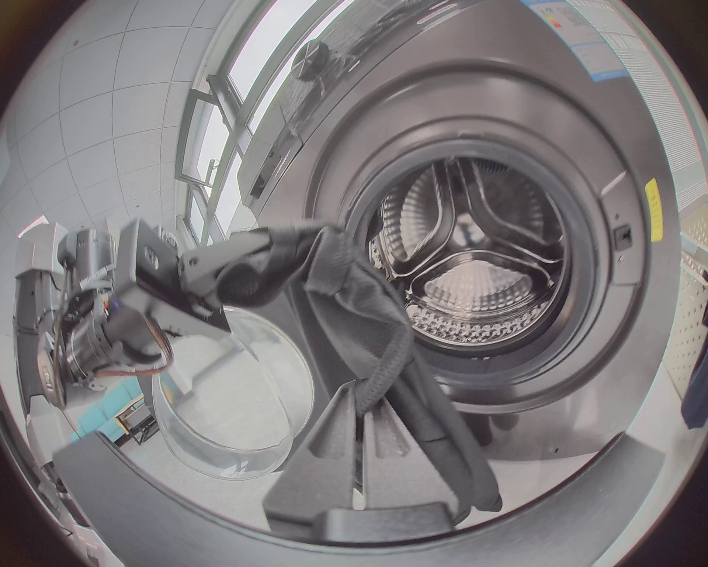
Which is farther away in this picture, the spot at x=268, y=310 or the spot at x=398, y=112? The spot at x=268, y=310
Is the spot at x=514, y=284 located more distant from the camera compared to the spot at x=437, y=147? Yes
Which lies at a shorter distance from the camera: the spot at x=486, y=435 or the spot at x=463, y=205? The spot at x=486, y=435
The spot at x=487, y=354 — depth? 26.3 centimetres
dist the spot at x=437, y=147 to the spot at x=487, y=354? 30.2 centimetres
